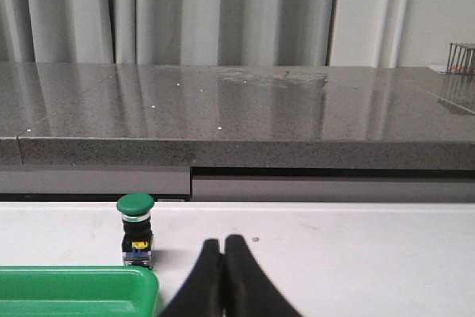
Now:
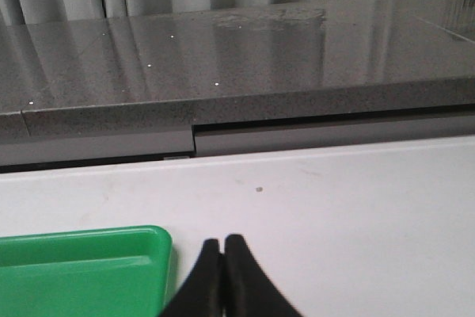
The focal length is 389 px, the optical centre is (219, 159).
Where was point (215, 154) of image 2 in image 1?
[212, 199]
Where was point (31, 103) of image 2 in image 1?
[28, 130]
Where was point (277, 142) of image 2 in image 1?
[276, 192]
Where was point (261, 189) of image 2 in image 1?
[258, 239]
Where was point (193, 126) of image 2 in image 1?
[192, 168]
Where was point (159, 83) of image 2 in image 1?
[161, 123]
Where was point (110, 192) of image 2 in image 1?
[97, 229]
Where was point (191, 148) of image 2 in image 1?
[188, 191]
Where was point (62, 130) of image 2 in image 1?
[57, 160]
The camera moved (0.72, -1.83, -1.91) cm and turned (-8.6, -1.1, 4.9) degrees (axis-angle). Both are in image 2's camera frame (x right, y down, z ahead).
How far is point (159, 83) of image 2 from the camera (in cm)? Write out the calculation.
Match in image 1: (161, 123)
Lens distortion: small
Without the rotation = (161, 123) rotated by (8.6, 1.1, -4.9) degrees = (162, 68)
Parallax in y = 68 − 83 = -15 px
Pixels from centre = 68 − 159 = -91 px
Depth = (focal length × move down − pixels from centre × move ahead) ÷ parallax = (389 × (-1.83) − (-91) × (-1.91)) ÷ (-15) = (-711.87 − 173.81) ÷ (-15) = -885.68 ÷ (-15) = 59.0 cm
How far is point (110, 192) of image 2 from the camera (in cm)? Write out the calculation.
Match in image 1: (97, 229)
Lens distortion: small
Without the rotation = (97, 229) rotated by (8.6, 1.1, -4.9) degrees = (111, 179)
Parallax in y = 179 − 192 = -13 px
Pixels from centre = 179 − 159 = 20 px
Depth = (focal length × move down − pixels from centre × move ahead) ÷ parallax = (389 × (-1.83) − 20 × (-1.91)) ÷ (-13) = (-711.87 − (-38.2)) ÷ (-13) = -673.67 ÷ (-13) = 51.8 cm
